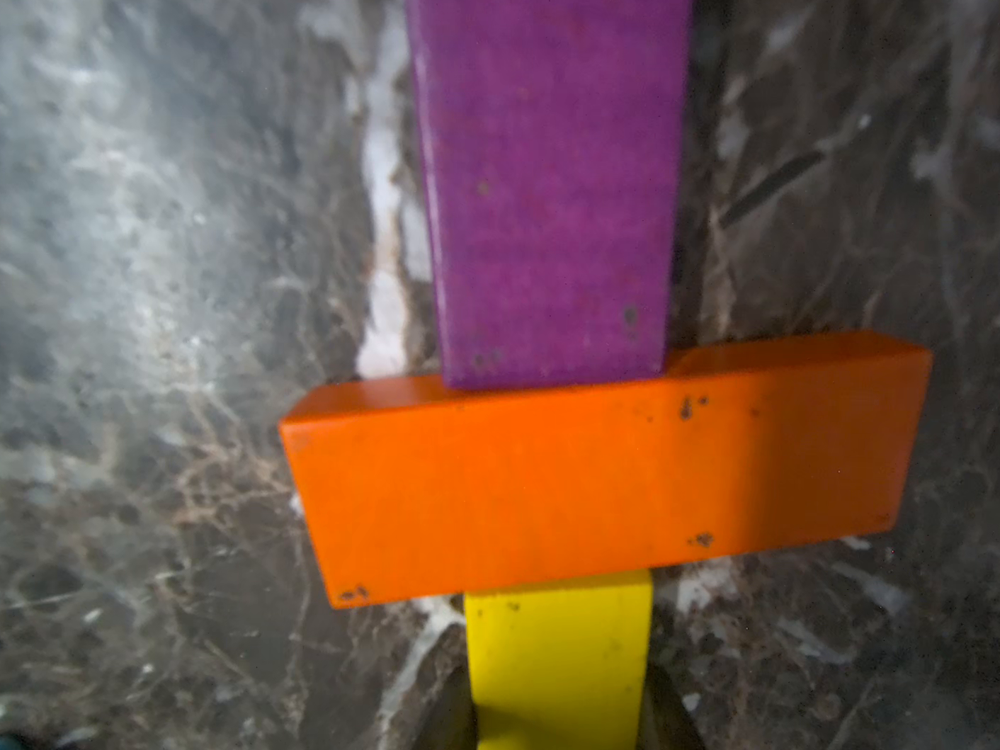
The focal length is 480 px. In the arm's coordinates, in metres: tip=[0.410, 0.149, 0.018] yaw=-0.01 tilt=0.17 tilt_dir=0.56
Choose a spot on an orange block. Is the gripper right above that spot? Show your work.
Orange block: pixel (604, 465)
Going straight down, the gripper lands at: (552, 688)
Offset right in the image ~ 0.005 m
Offset up in the image ~ 0.052 m
Image right, in the arm's axes = (cos(yaw), sin(yaw)) = (cos(-0.01), sin(-0.01)) = (1.000, -0.010)
Image up, in the arm's axes = (-sin(yaw), cos(yaw)) = (0.010, 1.000)
Move = offset right * image right + offset up * image up = 0.005 * (1.000, -0.010) + 0.052 * (0.010, 1.000) = (0.006, 0.052) m
Goal = tip + move = (0.410, 0.149) + (0.006, 0.052) = (0.416, 0.201) m
Length of the move = sqrt(0.006**2 + 0.052**2) = 0.052 m
Lined up (within 0.02 m)? 0.052 >= 0.02, so no
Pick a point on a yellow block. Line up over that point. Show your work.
Yellow block: pixel (557, 656)
Going straight down, the gripper lands at: (552, 688)
Offset right in the image ~ -0.001 m
Offset up in the image ~ 0.020 m
Image right, in the arm's axes = (cos(yaw), sin(yaw)) = (cos(-0.01), sin(-0.01)) = (1.000, -0.010)
Image up, in the arm's axes = (-sin(yaw), cos(yaw)) = (0.010, 1.000)
Move = offset right * image right + offset up * image up = -0.001 * (1.000, -0.010) + 0.020 * (0.010, 1.000) = (-0.001, 0.020) m
Goal = tip + move = (0.410, 0.149) + (-0.001, 0.020) = (0.409, 0.169) m
Length of the move = sqrt((-0.001)**2 + 0.020**2) = 0.02002 m
Lined up to begin with (within 0.02 m)? 0.02002 >= 0.02, so no
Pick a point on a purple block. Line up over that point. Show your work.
Purple block: pixel (549, 187)
Going straight down, the gripper lands at: (552, 688)
Offset right in the image ~ -0.003 m
Offset up in the image ~ 0.085 m
Image right, in the arm's axes = (cos(yaw), sin(yaw)) = (cos(-0.01), sin(-0.01)) = (1.000, -0.010)
Image up, in the arm's axes = (-sin(yaw), cos(yaw)) = (0.010, 1.000)
Move = offset right * image right + offset up * image up = -0.003 * (1.000, -0.010) + 0.085 * (0.010, 1.000) = (-0.002, 0.085) m
Goal = tip + move = (0.410, 0.149) + (-0.002, 0.085) = (0.408, 0.234) m
Length of the move = sqrt((-0.002)**2 + 0.085**2) = 0.085 m
Lined up to begin with (within 0.02 m)? 0.085 >= 0.02, so no
